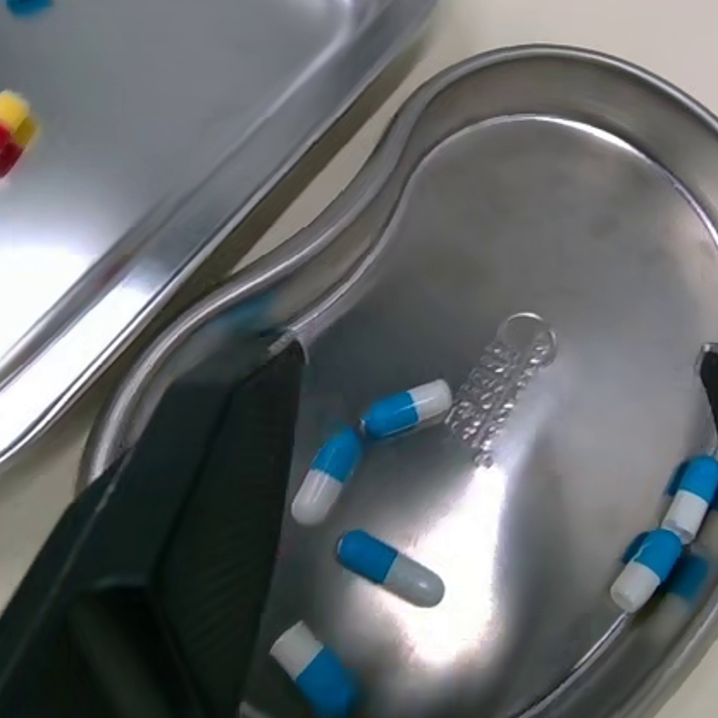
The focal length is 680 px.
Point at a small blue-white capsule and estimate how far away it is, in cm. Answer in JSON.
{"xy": [371, 558], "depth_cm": 13.8}
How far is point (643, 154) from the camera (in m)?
0.187
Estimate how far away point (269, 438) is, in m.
0.083
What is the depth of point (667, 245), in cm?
18.5
